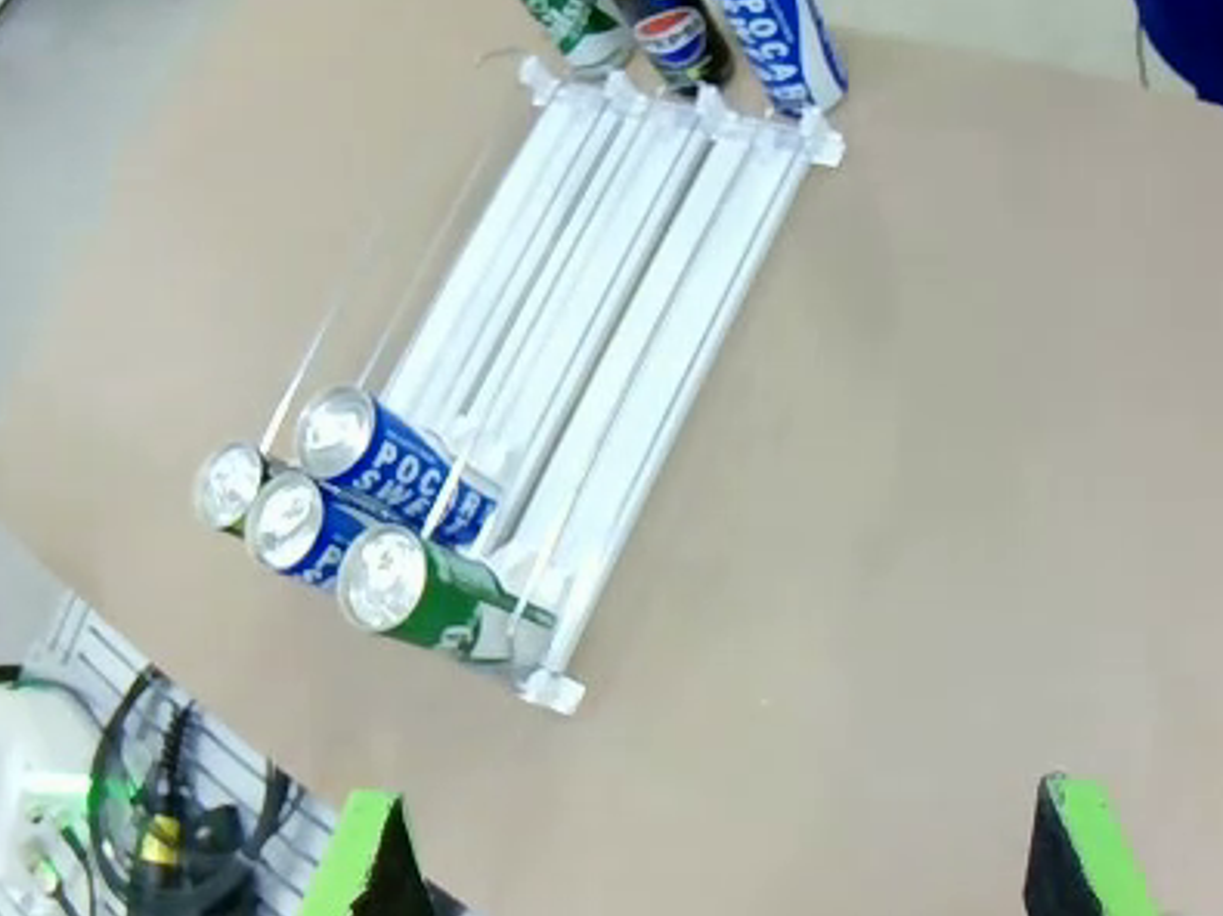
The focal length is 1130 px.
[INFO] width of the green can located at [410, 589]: 47 mm
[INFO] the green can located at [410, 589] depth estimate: 503 mm
